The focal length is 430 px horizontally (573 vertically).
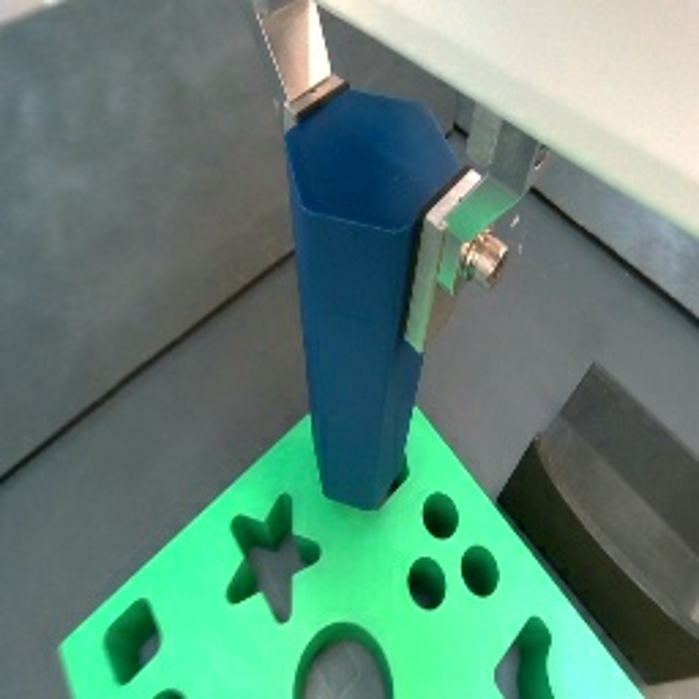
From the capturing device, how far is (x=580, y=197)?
0.451 meters

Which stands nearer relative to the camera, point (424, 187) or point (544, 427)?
point (424, 187)

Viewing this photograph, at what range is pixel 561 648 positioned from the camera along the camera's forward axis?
9.06 inches

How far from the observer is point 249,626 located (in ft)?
0.775

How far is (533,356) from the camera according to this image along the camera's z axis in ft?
1.221

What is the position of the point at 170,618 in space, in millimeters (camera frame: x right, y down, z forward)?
(-96, 112, 238)

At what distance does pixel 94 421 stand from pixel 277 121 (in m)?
0.258

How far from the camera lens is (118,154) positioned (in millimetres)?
342

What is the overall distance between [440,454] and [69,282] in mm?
297

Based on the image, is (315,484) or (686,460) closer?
(315,484)

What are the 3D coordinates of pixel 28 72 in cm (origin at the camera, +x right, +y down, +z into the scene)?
(-22.9, -15.4, 31.1)

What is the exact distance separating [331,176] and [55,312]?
303 millimetres

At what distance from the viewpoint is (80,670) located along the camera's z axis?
227 mm

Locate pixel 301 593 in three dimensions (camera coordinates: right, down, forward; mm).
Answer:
(-23, 104, 244)

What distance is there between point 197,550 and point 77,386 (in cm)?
16.7

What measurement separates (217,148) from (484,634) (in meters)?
0.348

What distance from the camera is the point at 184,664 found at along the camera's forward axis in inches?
8.98

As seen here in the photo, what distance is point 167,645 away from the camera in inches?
9.15

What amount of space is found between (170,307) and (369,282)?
11.68 inches

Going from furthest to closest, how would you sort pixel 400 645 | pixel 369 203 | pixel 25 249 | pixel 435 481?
pixel 25 249
pixel 435 481
pixel 400 645
pixel 369 203

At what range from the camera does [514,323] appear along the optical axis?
1.273 feet

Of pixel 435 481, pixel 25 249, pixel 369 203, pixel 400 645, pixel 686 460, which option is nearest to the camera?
pixel 369 203

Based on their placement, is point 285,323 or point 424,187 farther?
point 285,323
